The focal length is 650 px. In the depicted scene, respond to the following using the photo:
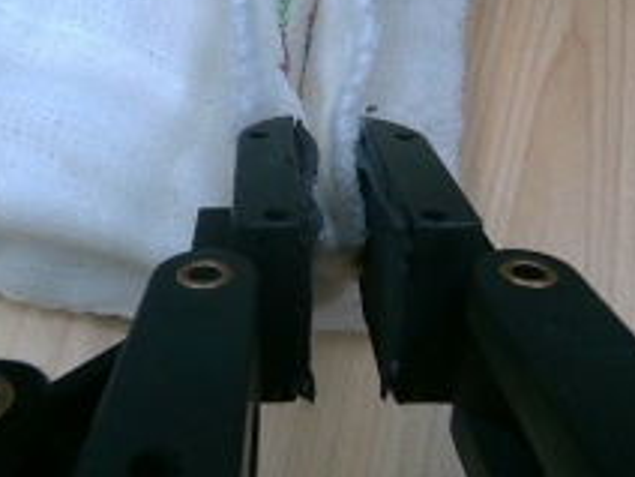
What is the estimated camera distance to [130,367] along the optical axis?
0.061m

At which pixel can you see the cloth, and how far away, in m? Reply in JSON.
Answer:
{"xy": [97, 88], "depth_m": 0.124}

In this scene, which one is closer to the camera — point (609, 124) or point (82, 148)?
point (82, 148)

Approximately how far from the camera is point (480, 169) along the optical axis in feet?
0.482

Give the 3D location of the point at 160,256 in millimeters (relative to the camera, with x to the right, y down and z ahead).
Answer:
(-29, 3, 120)

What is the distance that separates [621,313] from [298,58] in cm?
8.1

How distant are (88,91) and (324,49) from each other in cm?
5.0

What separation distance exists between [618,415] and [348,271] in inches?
2.00

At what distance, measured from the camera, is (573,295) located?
73 mm

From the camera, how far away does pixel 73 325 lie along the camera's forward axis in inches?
5.41

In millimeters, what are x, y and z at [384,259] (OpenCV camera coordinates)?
(9, 3, 89)

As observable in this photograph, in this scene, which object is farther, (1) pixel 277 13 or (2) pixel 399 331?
(1) pixel 277 13

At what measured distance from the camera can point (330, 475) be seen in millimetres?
124

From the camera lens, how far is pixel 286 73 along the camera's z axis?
0.109 m

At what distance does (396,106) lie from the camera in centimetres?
14.4

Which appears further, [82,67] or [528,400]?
[82,67]

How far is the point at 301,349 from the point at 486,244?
1.05 inches

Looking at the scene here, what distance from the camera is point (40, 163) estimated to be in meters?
0.118
